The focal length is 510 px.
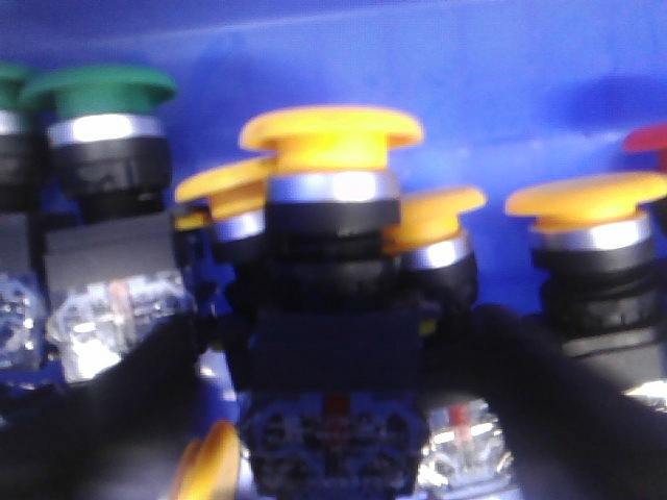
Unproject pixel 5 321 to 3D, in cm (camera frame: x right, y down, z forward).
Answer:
(-8.0, 2.2, 12.6)

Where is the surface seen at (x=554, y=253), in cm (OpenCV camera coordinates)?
(5.6, 0.6, 13.1)

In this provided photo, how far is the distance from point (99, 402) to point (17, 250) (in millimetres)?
68

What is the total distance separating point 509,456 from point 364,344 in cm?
3.0

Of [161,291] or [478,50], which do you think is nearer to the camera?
[161,291]

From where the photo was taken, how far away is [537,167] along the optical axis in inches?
5.98

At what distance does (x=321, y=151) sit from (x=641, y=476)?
0.068m

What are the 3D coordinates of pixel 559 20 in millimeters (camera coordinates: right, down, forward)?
(65, -60, 150)

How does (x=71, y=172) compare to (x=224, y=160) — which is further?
(x=224, y=160)

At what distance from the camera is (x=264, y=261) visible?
0.406ft

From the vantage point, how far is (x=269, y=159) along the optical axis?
4.67 inches

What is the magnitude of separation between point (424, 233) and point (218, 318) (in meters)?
0.051

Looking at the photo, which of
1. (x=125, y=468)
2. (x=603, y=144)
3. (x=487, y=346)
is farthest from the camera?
(x=603, y=144)

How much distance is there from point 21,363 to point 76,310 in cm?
1.9

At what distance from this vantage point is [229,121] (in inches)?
6.05

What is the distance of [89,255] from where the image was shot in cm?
12.5

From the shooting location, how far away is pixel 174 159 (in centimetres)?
15.4

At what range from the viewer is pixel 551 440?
0.067 m

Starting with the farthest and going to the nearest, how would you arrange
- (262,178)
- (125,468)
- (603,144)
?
1. (603,144)
2. (262,178)
3. (125,468)

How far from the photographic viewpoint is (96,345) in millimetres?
125

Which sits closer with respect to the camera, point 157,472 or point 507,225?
point 157,472

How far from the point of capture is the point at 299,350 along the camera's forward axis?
97 millimetres

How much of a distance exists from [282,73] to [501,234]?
0.266ft
